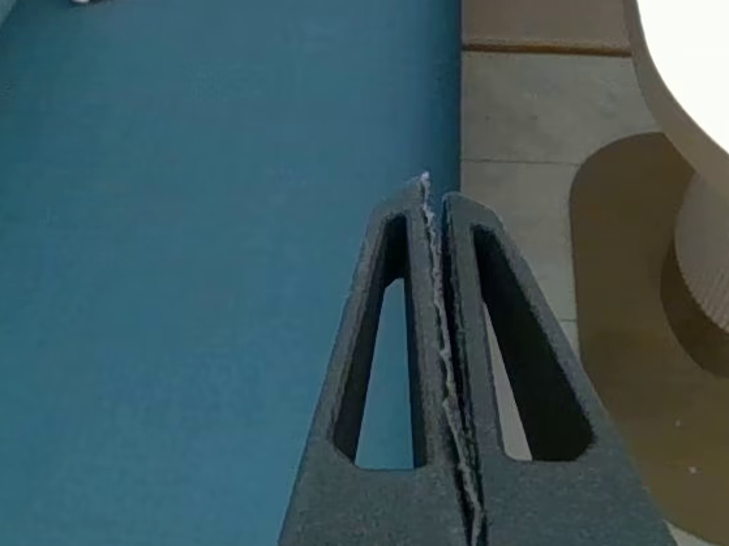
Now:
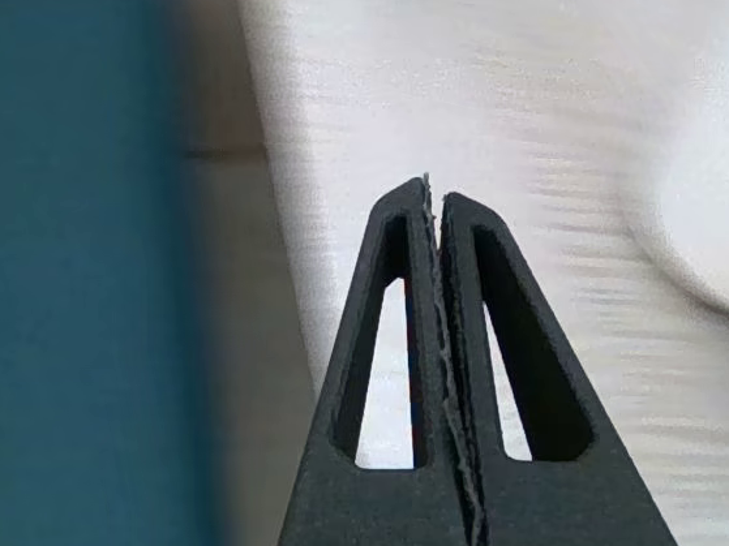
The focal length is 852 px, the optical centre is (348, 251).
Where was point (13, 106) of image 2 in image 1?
out of view
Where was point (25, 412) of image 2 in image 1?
[254, 154]
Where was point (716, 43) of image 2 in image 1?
out of view
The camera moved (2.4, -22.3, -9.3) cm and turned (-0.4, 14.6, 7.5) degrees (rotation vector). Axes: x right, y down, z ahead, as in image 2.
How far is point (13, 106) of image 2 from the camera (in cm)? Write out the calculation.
In image 1: out of view, so can't triangulate
Depth by eye ≈ 110.4 cm
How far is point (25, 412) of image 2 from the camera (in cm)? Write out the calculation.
In image 1: (254, 154)
Lens distortion: small
Corrected for the turn = (254, 154) rotated by (0.4, -14.6, -7.5) degrees = (10, 170)
Disparity in y = 170 - 412 = -242 px
Pixels from centre = 170 - 251 = -81 px
Depth = (focal length · move down - pixels from centre · move ahead) / disparity = (852 · (-22.3) - (-81) · (-9.3)) / (-242) = (-18999.6 - 753.3) / (-242) = -19752.9 / (-242) = 81.6 cm
